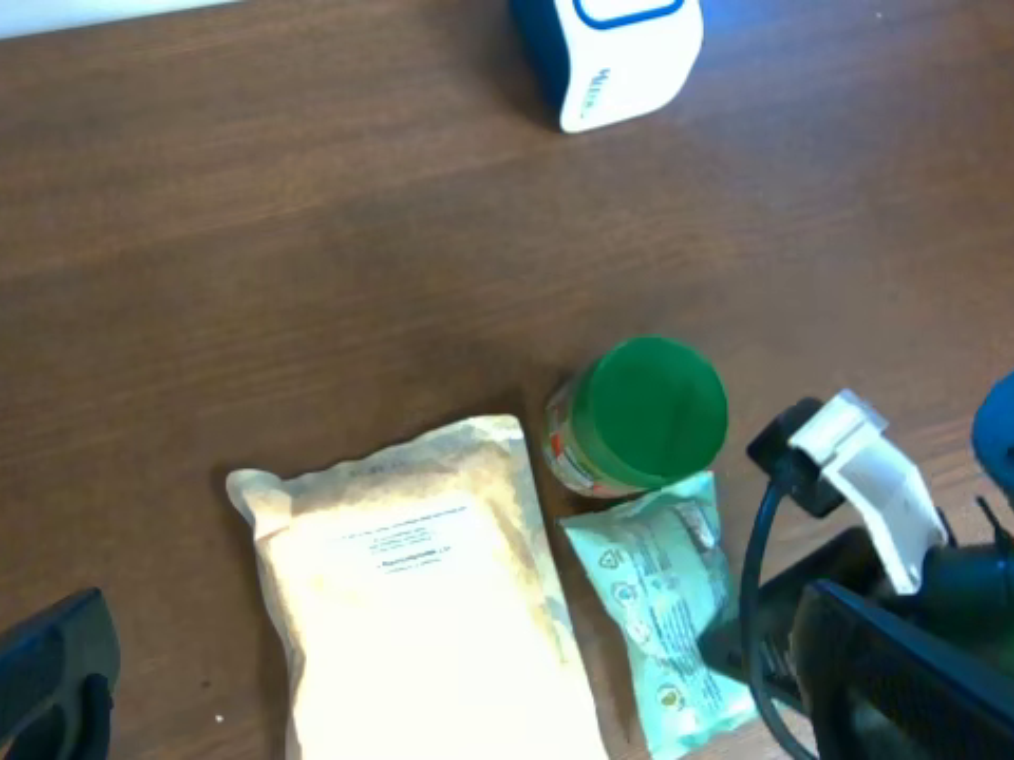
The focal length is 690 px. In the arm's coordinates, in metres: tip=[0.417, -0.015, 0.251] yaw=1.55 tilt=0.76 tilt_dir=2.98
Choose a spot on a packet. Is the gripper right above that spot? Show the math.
Packet: pixel (404, 558)
Where the gripper would land: (389, 598)
Offset right in the image ≈ 0.007 m
Offset up in the image ≈ 0.019 m
Image right, in the arm's axes = (cos(yaw), sin(yaw)) = (cos(1.55), sin(1.55)) = (0.021, 1.000)
Image up, in the arm's axes = (-sin(yaw), cos(yaw)) = (-1.000, 0.021)
Move = offset right × image right + offset up × image up = 0.007 × (0.021, 1.000) + 0.019 × (-1.000, 0.021) = (-0.019, 0.007) m
Target = tip + move = (0.417, -0.015) + (-0.019, 0.007) = (0.398, -0.008) m
Distance to move = √((-0.019)² + 0.007²) = 0.02025 m
Lined up (within 0.02 m)? 0.02025 ≥ 0.02, so no
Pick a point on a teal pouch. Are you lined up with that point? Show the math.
Teal pouch: pixel (649, 541)
Where the gripper would land: (389, 598)
Offset right in the image ≈ 0.125 m
Offset up in the image ≈ 0.028 m
Image right, in the arm's axes = (cos(yaw), sin(yaw)) = (cos(1.55), sin(1.55)) = (0.021, 1.000)
Image up, in the arm's axes = (-sin(yaw), cos(yaw)) = (-1.000, 0.021)
Move = offset right × image right + offset up × image up = 0.125 × (0.021, 1.000) + 0.028 × (-1.000, 0.021) = (-0.025, 0.126) m
Target = tip + move = (0.417, -0.015) + (-0.025, 0.126) = (0.392, 0.111) m
Distance to move = √((-0.025)² + 0.126²) = 0.128 m
Lined up (within 0.02 m)? 0.128 ≥ 0.02, so no
